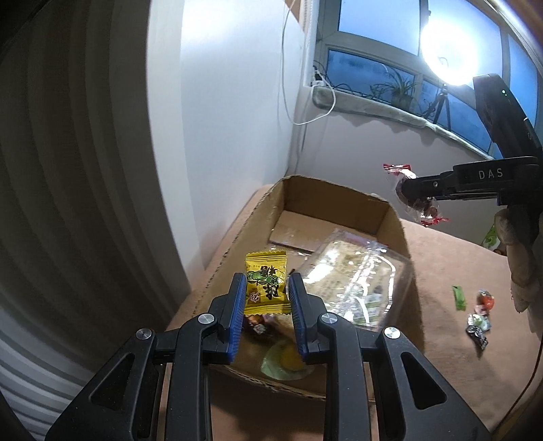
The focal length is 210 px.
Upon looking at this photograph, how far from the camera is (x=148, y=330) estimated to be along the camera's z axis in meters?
0.066

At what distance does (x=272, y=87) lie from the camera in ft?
1.083

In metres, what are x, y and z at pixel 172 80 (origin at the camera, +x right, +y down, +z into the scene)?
(-0.062, -0.094, 0.102)

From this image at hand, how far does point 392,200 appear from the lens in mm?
724

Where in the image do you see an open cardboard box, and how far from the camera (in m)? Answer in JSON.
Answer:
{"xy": [394, 218], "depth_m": 0.242}

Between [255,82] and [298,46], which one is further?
[298,46]

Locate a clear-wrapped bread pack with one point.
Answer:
(353,275)

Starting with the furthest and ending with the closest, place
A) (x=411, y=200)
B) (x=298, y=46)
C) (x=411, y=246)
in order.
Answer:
(x=298, y=46) → (x=411, y=246) → (x=411, y=200)

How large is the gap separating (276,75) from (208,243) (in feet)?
1.105

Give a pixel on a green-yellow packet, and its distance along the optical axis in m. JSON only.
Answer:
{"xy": [285, 362], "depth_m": 0.142}

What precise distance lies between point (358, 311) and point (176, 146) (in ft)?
0.575

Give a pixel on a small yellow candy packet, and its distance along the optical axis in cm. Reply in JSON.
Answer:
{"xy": [266, 280], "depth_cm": 12.3}

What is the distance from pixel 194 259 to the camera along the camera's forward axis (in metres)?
0.204

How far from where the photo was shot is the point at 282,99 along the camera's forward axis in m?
0.426

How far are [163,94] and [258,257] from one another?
124 millimetres

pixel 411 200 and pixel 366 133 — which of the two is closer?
pixel 411 200

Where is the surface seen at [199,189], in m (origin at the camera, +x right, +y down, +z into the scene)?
(-0.067, -0.036, 0.198)

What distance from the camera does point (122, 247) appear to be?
8.03 inches

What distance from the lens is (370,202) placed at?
0.899 feet

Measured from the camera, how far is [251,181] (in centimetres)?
36.1

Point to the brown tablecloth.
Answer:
(458, 356)

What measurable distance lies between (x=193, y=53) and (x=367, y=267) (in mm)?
223

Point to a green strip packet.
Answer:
(458, 298)
